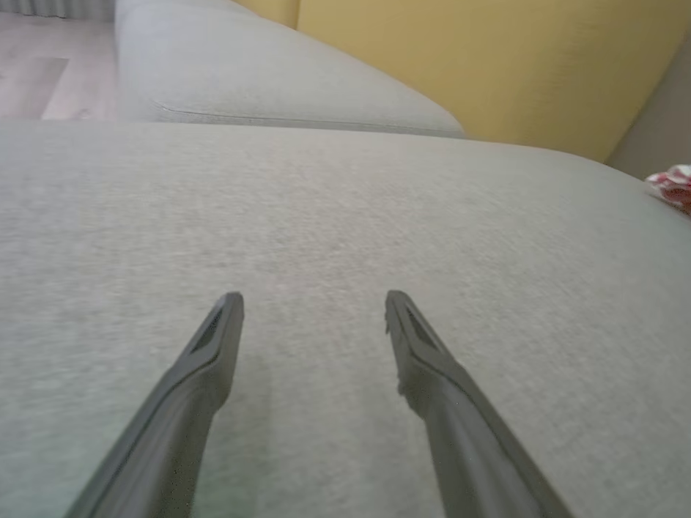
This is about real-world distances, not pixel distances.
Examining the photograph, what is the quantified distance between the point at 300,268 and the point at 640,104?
0.856 meters

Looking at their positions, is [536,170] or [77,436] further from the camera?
[536,170]

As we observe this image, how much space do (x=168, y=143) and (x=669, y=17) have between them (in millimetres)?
812

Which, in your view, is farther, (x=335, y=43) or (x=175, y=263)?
(x=335, y=43)

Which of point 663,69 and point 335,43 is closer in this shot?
point 663,69

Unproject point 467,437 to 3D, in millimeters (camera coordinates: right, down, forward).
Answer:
(22, 32, 64)

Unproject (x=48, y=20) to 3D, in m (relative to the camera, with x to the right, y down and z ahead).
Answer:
(-2.059, -1.678, 2.291)

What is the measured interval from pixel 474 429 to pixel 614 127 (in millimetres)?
859

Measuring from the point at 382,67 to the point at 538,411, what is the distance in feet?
3.163

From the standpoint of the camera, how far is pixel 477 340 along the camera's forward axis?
13.9 centimetres

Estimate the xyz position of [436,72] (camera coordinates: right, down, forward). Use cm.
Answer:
(18.8, -38.7, 77.5)

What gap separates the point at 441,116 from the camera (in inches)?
25.56

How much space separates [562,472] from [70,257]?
0.578 feet

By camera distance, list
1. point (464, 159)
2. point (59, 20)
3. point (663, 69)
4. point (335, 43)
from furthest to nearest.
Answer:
point (59, 20), point (335, 43), point (663, 69), point (464, 159)

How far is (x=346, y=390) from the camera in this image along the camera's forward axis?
4.22 inches

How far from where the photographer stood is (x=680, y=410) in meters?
0.142

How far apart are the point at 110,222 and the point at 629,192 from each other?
0.458 metres

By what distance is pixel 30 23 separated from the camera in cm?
210.3

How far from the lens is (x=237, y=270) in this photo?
0.442 feet

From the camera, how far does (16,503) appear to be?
0.065 m

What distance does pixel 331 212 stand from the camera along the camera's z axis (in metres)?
0.186

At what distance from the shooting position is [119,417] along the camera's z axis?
0.084m

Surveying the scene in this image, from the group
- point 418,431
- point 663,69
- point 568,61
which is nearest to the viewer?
point 418,431
